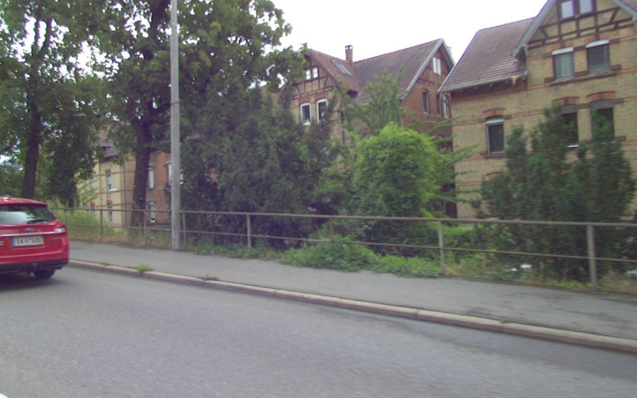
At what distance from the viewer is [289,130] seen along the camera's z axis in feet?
41.0

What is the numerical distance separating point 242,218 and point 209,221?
1.28 m

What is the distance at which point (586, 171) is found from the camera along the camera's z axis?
9741 millimetres

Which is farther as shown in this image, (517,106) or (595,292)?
(517,106)

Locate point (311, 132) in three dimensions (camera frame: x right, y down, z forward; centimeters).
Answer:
(-22, -168, 1366)

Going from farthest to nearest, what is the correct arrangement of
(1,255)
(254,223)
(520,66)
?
(520,66), (254,223), (1,255)

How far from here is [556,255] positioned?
8678 mm

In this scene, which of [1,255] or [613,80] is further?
[613,80]

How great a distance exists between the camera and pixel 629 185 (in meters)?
8.27

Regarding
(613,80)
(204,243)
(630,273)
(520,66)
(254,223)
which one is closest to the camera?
(630,273)

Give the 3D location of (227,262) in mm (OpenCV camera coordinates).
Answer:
(-1822, 1222, 10168)

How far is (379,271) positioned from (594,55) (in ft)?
87.9

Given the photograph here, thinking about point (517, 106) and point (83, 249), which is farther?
point (517, 106)

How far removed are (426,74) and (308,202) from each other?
25.6 meters

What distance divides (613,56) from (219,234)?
70.6 ft

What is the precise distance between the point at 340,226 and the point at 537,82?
1998 centimetres

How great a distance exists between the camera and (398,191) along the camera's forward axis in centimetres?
1269

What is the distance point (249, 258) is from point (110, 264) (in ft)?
9.19

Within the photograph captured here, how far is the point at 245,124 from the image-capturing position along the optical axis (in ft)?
41.9

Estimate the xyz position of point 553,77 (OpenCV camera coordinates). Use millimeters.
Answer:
(11364, -5831, 27394)

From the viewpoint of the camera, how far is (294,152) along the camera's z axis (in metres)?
12.3

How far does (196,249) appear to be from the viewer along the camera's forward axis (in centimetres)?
1248

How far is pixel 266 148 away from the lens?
12.1 metres
